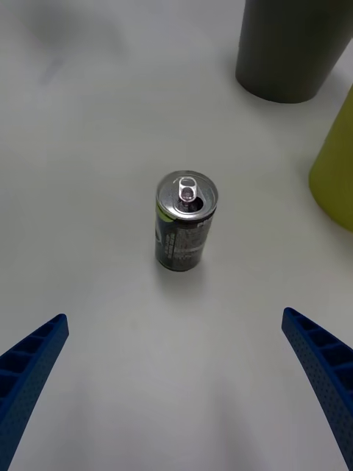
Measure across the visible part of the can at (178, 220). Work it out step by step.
Physical span ≈ 4.7 cm
Opposite edges: (156, 220), (211, 221)
Span in pixels = √((211 - 156)² + (221 - 220)²) = 55 px
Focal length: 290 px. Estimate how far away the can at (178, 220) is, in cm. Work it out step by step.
Depth = focal length · physical span / span in pixels = 290 · 4.7 / 55 = 24.8 cm
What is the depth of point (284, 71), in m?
0.440
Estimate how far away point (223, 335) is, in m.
0.273
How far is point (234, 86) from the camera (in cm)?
49.7
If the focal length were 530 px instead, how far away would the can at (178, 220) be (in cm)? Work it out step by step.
Depth = focal length · physical span / span in pixels = 530 · 4.7 / 55 = 45.3 cm
